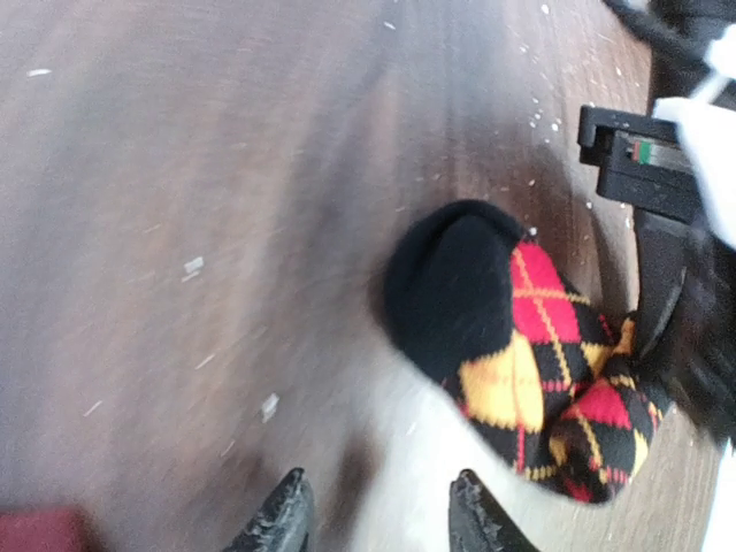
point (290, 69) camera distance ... 5.1 in.
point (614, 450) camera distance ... 4.3 in.
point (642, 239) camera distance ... 4.2 in.
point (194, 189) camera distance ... 4.4 in.
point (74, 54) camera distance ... 4.1 in.
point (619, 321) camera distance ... 6.1 in.
